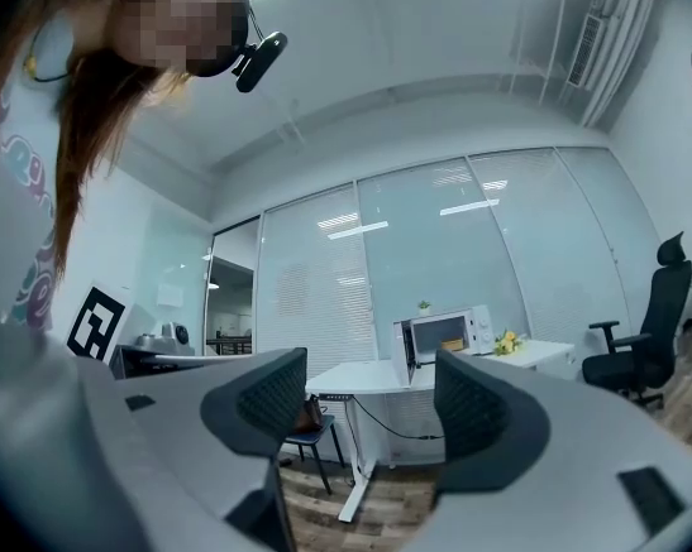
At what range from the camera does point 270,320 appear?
1.641m

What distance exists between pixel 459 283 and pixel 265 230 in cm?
188.4

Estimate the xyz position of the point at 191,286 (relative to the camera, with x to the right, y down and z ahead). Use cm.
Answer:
(-178.3, 14.7, 192.3)

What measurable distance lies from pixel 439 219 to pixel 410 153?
77.2 cm

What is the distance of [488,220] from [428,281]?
0.685 meters

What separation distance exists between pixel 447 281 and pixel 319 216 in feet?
4.044

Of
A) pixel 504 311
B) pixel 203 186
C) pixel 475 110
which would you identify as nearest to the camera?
pixel 504 311

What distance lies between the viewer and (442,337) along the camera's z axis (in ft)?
3.148

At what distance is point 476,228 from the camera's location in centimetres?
120.7

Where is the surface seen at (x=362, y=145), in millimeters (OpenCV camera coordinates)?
(153, -1378, 1748)

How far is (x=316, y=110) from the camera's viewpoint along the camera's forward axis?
1.777 meters

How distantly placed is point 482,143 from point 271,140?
2.562m

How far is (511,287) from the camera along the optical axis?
1036mm

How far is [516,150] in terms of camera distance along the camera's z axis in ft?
3.832

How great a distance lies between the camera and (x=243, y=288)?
2.197 m

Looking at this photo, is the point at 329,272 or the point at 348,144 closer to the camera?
the point at 329,272

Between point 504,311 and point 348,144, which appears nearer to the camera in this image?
point 504,311

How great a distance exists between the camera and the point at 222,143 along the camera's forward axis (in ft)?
6.468

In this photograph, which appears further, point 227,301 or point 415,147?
point 227,301

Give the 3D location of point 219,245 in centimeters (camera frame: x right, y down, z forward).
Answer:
(-166.1, -36.7, 226.8)

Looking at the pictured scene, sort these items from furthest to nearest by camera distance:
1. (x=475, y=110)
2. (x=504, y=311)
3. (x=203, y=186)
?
(x=203, y=186)
(x=475, y=110)
(x=504, y=311)

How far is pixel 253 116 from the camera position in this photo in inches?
67.91

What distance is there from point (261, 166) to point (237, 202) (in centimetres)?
59.5
